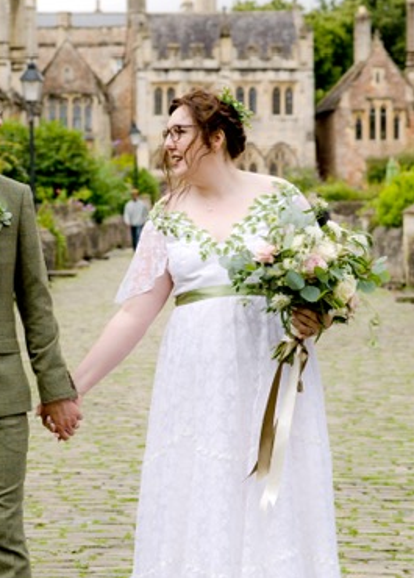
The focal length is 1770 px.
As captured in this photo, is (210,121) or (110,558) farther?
(110,558)

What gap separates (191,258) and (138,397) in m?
10.4

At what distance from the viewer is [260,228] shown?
18.8 ft

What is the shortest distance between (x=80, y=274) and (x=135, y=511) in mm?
28901

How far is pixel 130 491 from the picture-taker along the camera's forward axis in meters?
10.4

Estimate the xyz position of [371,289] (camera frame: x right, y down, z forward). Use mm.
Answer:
(537, 3, 5821)

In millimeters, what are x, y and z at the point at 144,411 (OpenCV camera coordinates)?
(-523, 1027, 14821)

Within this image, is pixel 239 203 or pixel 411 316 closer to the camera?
pixel 239 203

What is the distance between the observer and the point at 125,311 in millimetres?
5881

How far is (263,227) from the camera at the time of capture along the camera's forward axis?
5.75m

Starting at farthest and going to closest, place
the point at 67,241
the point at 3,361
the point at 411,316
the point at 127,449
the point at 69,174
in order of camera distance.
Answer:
the point at 69,174 → the point at 67,241 → the point at 411,316 → the point at 127,449 → the point at 3,361

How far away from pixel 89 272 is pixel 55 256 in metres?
1.90

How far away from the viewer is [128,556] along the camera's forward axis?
26.9 feet

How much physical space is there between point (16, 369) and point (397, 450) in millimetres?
7112

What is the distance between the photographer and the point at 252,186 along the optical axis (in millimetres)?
5855

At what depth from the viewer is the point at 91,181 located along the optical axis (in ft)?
176

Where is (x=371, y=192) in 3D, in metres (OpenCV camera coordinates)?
(6.33, -3.71, 68.55)

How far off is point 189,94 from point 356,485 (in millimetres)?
5197

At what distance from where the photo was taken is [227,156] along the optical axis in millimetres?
5864

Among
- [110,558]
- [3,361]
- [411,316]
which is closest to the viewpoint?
[3,361]

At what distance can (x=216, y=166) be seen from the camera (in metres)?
5.81

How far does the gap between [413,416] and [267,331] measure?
8.72 metres

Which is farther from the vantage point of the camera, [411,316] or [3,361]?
[411,316]
